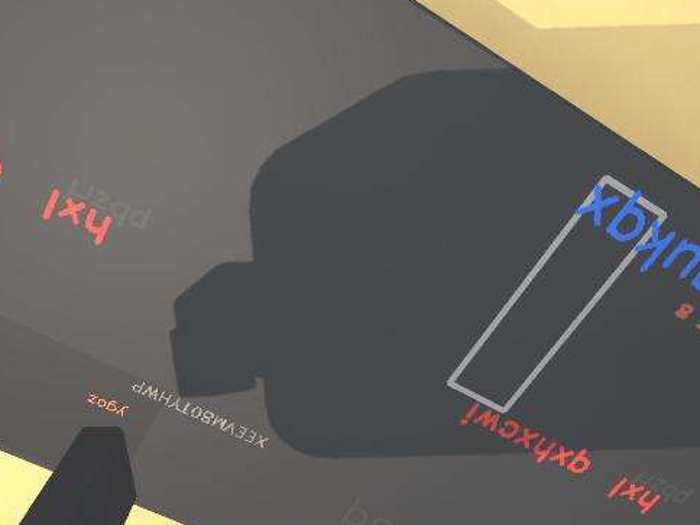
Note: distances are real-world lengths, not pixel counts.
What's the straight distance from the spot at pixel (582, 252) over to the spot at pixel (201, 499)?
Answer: ~0.107m
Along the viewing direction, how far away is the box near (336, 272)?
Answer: I'd estimate 0.128m.
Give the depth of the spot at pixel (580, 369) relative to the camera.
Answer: That's 0.138m.
